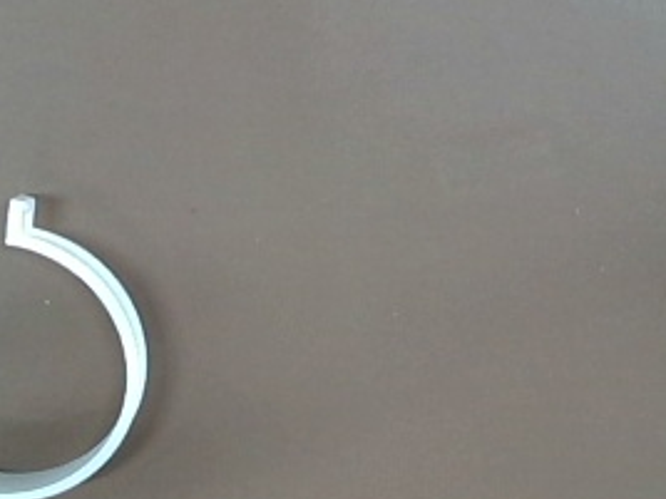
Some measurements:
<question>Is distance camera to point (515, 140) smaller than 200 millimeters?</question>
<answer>No.</answer>
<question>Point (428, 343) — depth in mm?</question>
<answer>557 millimeters.</answer>
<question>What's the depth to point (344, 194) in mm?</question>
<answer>541 millimeters.</answer>
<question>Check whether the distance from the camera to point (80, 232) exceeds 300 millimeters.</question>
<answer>Yes.</answer>
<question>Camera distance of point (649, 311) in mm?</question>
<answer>556 millimeters.</answer>
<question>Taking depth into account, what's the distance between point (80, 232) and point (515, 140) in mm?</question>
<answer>249 millimeters.</answer>
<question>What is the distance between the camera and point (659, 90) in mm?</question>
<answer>533 millimeters.</answer>
